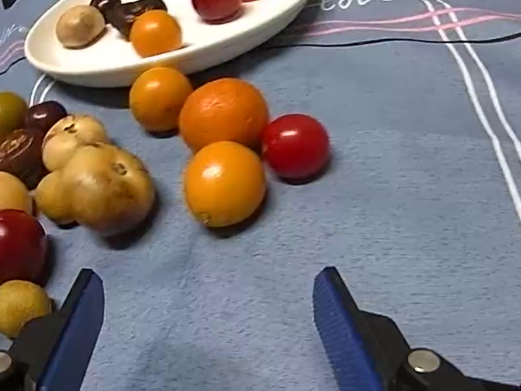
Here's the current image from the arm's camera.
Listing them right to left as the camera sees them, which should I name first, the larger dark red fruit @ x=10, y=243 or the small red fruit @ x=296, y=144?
the small red fruit
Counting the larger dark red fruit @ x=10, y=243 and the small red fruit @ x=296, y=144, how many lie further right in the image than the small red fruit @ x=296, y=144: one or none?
none
